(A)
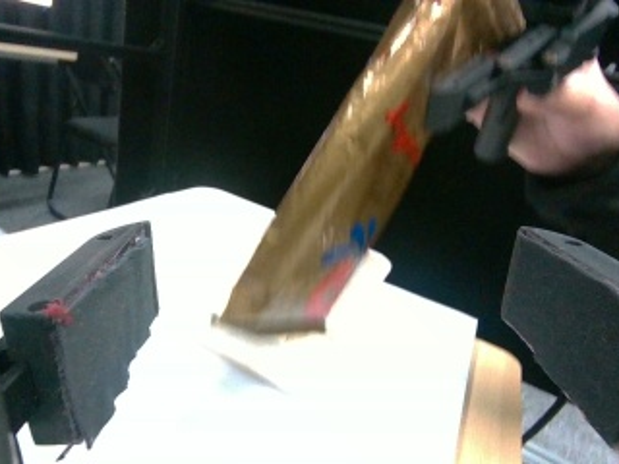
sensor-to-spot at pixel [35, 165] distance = 2.22 meters
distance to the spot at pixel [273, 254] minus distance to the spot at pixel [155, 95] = -1.30 meters
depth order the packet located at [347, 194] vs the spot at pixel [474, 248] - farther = the spot at pixel [474, 248]
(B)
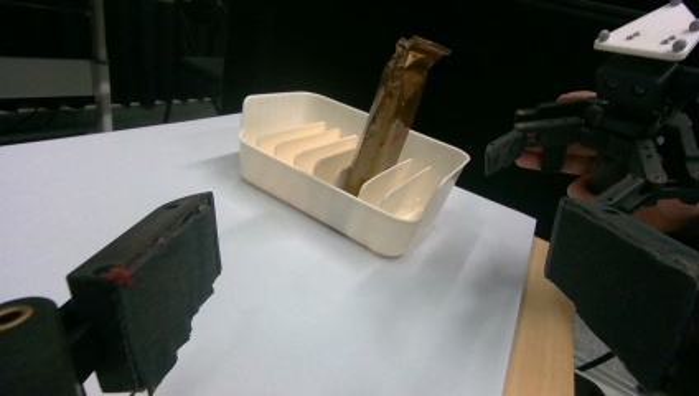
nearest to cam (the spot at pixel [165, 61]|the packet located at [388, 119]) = the packet located at [388, 119]
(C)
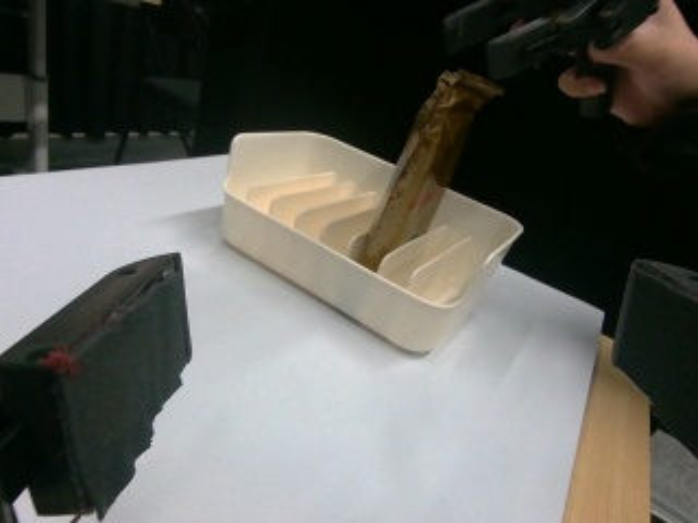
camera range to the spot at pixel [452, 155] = 0.35 meters
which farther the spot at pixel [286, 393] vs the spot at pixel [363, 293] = the spot at pixel [363, 293]
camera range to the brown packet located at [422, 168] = 0.33 meters
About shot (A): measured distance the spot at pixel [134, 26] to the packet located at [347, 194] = 1.54 meters
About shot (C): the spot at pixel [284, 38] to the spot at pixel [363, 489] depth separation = 1.13 meters
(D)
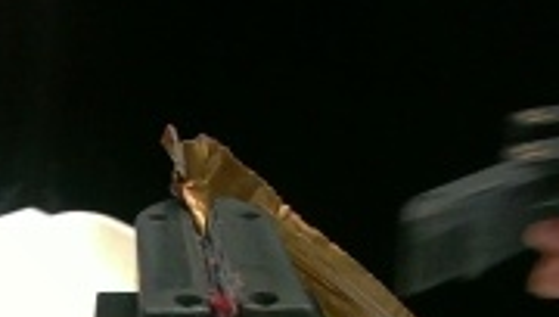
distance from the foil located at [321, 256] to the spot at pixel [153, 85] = 1.33 meters
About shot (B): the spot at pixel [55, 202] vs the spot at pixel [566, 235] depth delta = 0.22 meters
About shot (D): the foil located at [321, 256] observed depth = 0.12 meters
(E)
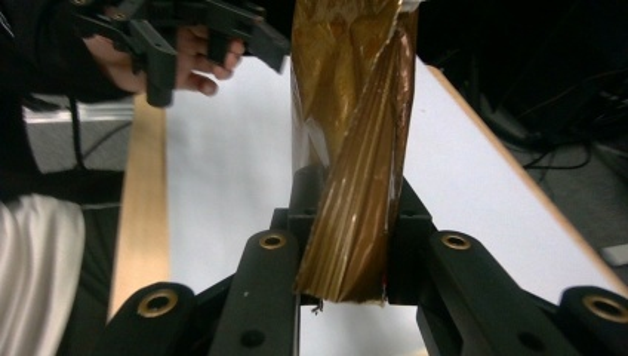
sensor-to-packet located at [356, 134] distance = 0.07 meters
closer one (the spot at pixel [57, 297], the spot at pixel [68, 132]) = the spot at pixel [57, 297]
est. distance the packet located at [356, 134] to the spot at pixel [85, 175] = 0.53 meters
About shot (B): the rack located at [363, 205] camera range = 0.33 meters
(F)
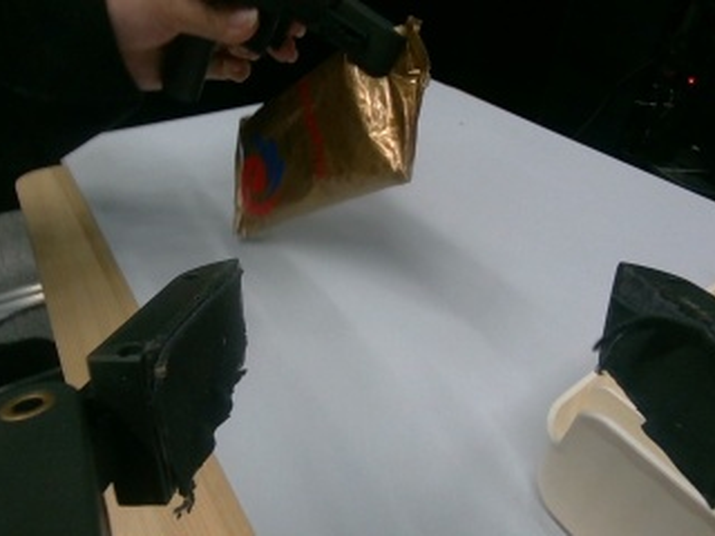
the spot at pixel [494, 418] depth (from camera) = 0.27 meters
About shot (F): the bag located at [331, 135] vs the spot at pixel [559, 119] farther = the spot at pixel [559, 119]
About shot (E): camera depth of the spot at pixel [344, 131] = 0.08 meters
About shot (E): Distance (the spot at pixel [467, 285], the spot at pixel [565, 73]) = 1.62 meters
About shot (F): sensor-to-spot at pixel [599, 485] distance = 0.18 meters
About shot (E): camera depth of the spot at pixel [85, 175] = 0.47 meters
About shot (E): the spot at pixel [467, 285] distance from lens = 0.06 meters
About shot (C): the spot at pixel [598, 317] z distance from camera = 0.50 meters
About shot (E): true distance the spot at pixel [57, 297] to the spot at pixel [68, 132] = 1.11 meters
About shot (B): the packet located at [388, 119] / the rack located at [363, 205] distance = 0.08 meters
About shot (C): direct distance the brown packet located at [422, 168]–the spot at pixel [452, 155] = 0.04 meters
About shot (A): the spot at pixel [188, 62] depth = 1.40 meters
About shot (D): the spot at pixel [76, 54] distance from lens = 1.49 meters
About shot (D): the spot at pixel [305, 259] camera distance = 0.12 meters
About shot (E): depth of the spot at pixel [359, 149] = 0.07 meters
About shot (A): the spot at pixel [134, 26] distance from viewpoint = 1.41 meters
